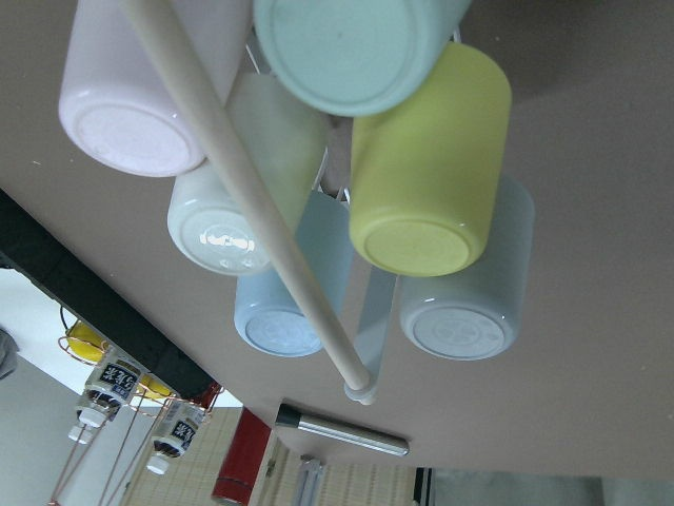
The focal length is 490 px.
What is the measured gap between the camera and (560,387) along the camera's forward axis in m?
0.542

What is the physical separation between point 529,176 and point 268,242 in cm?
23.2

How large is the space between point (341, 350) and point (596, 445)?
1.758 feet

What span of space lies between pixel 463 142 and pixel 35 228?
0.515 m

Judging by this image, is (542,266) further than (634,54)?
Yes

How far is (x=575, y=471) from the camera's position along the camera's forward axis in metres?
0.697

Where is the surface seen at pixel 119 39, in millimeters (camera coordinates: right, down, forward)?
(-78, -78, 176)

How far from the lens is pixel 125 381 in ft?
2.212

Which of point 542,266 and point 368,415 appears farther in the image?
point 368,415

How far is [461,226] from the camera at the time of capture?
0.186 metres

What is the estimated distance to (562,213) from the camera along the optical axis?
36.8 centimetres

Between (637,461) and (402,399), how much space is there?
0.313 m

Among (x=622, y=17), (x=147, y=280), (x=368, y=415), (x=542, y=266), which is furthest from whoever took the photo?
(x=368, y=415)

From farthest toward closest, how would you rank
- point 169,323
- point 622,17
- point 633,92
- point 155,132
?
1. point 169,323
2. point 633,92
3. point 622,17
4. point 155,132

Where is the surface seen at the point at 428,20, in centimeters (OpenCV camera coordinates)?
(2.6, -6.7, 13.9)

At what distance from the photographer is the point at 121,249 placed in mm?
534

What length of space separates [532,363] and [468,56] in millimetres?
399

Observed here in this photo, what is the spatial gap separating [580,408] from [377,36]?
0.556 meters

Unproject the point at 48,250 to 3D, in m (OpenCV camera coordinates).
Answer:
(-0.322, -0.006, 0.546)

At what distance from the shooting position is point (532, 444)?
0.663 meters

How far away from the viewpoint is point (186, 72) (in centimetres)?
15.5

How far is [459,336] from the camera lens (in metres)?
0.242
